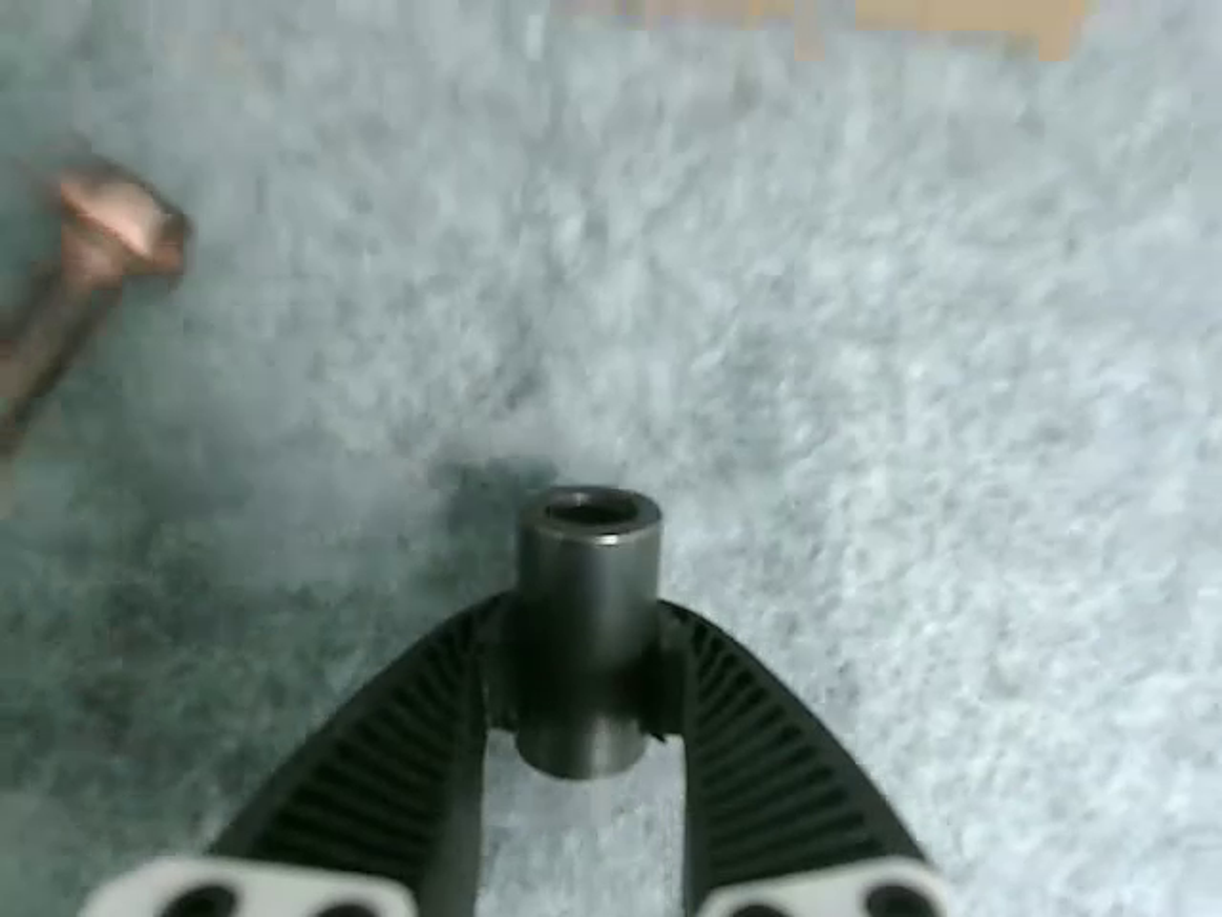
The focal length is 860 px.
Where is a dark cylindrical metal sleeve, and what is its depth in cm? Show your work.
Pixel: (583, 619)
Endpoints: (579, 778), (589, 488)
Apparent size = sqrt((589 - 579)^2 + (778 - 488)^2) = 290 px
True size ≈ 3.8 cm
Depth = focal length * true size / apparent size = 860 * 3.8 / 290 = 11.3 cm
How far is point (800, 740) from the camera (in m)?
0.094
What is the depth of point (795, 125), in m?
0.133
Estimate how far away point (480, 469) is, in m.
0.129
